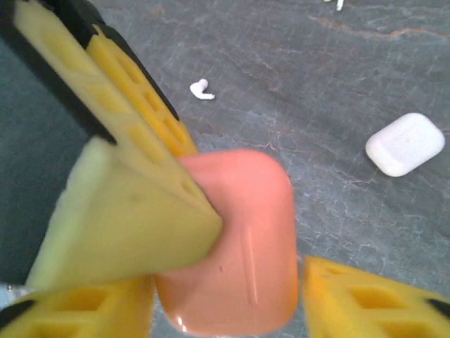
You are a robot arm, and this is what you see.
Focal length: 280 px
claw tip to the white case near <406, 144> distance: 223mm
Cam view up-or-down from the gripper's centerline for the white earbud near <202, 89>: up
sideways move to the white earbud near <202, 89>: 31mm left
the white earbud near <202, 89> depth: 332mm
